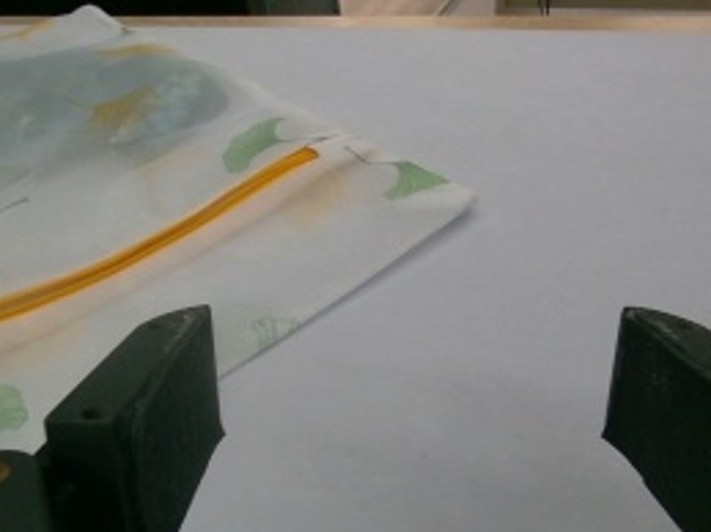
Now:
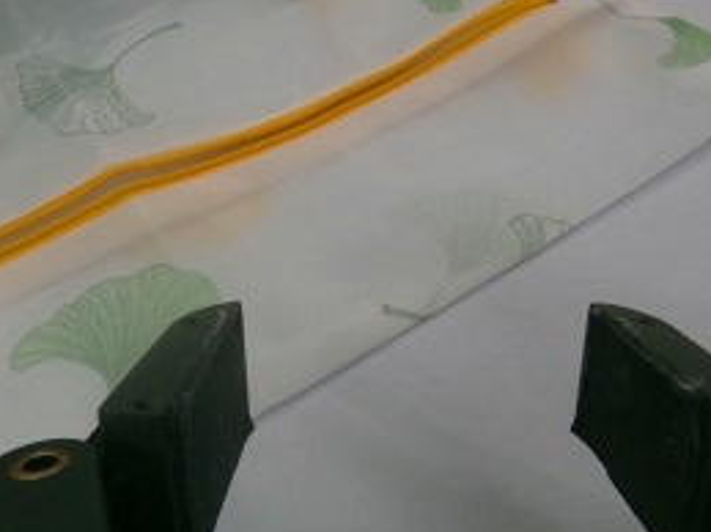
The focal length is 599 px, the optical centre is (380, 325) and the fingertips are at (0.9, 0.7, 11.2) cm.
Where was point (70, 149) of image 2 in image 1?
out of view
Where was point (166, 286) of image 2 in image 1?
out of view
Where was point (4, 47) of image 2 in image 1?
out of view
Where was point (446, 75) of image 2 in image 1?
[227, 221]
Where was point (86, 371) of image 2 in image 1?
out of view
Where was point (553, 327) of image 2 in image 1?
[302, 401]
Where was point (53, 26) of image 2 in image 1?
out of view
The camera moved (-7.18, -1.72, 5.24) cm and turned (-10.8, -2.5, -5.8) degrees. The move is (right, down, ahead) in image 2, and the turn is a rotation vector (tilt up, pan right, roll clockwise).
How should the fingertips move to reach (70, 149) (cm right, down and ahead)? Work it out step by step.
In image 1: out of view, so can't triangulate
Estimated depth ~ 19.4 cm
Right of the camera = (x - centre x) * depth / focal length = (70 - 380) * 19.4 / 599 = -10.0 cm
Down from the camera = (y - centre y) * depth / focal length = (149 - 325) * 19.4 / 599 = -5.7 cm
Offset = (right, down, depth) - fingertips = (-10.0, -5.7, 19.4) - (0.9, 0.7, 11.2) = (-10.9, -6.4, 8.2) cm
Would closing now pinch that exact spot? no
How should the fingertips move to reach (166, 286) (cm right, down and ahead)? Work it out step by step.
In image 1: out of view, so can't triangulate
Estimated depth ~ 16.3 cm
Right of the camera = (x - centre x) * depth / focal length = (166 - 380) * 16.3 / 599 = -5.8 cm
Down from the camera = (y - centre y) * depth / focal length = (286 - 325) * 16.3 / 599 = -1.1 cm
Offset = (right, down, depth) - fingertips = (-5.8, -1.1, 16.3) - (0.9, 0.7, 11.2) = (-6.7, -1.8, 5.1) cm
Would closing now pinch that exact spot? no
